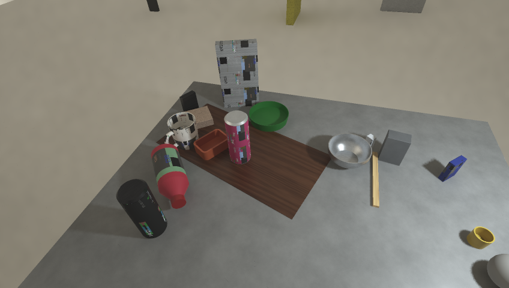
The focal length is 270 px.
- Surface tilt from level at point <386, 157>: 90 deg
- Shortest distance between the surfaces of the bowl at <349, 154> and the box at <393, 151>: 2.7cm
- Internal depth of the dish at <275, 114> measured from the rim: 1.9cm
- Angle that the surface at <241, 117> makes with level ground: 1 deg
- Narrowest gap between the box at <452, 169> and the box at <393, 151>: 8.2cm
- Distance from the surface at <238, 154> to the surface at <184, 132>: 14.8cm
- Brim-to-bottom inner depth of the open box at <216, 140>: 2.4cm
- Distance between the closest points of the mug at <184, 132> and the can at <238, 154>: 9.9cm
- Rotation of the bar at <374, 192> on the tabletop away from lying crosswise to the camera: 73 deg
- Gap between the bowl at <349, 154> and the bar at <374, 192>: 2.2cm
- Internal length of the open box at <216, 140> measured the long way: 7.5cm
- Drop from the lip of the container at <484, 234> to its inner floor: 2.3cm
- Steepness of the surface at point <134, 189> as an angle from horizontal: 0 deg
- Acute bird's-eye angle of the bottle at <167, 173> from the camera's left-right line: 66 deg
